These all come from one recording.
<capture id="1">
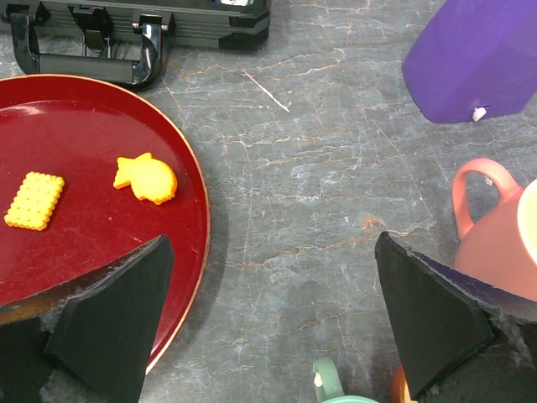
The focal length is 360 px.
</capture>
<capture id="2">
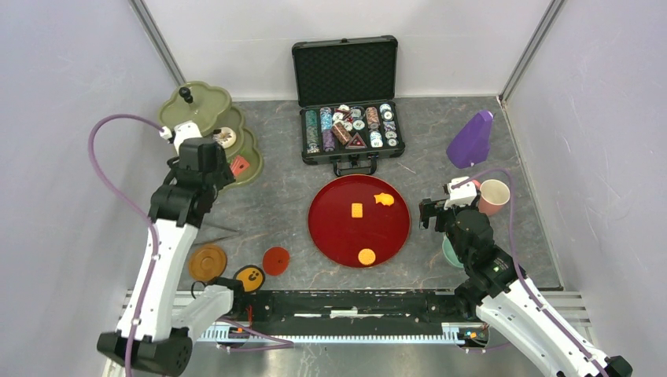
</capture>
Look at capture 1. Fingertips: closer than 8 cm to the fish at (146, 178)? No.
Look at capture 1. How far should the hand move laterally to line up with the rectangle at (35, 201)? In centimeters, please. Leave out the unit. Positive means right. -19.6
